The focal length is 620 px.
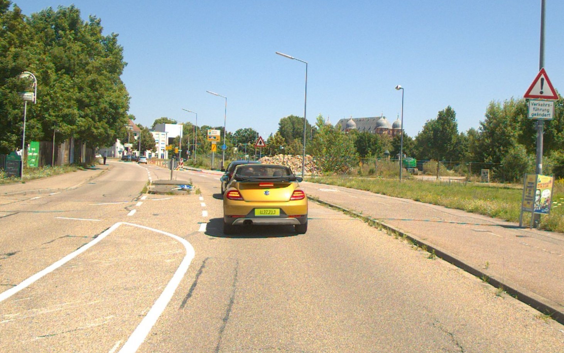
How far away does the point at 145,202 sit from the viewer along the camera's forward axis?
2176 cm

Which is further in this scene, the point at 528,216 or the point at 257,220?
the point at 528,216

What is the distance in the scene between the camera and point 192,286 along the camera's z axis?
777 centimetres

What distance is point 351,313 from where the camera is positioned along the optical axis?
642 cm

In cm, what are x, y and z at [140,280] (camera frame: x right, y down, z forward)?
(-183, 129, 820)

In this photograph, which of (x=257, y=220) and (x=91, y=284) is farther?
(x=257, y=220)

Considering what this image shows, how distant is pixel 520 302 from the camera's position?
7.00 metres

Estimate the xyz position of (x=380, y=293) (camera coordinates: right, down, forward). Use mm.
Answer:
(1164, 1320, 7384)

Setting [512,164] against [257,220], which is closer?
[257,220]

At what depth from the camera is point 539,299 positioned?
6.80 m

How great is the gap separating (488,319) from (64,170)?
40.6 metres

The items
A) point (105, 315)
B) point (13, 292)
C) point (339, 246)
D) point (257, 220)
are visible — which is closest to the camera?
point (105, 315)

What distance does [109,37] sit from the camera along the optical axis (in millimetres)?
57433

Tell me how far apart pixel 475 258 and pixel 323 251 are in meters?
2.55

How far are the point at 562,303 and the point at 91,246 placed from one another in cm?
791

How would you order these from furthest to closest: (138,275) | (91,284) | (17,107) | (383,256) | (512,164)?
(512,164) > (17,107) > (383,256) > (138,275) > (91,284)

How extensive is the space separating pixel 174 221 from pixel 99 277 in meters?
7.53

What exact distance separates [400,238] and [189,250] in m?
4.41

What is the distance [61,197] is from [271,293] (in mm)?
17408

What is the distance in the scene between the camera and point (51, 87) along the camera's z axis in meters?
41.7

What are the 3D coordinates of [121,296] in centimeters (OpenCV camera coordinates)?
(-184, 131, 730)

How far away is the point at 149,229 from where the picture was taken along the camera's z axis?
14.0 metres

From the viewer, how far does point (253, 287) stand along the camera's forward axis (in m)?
7.89
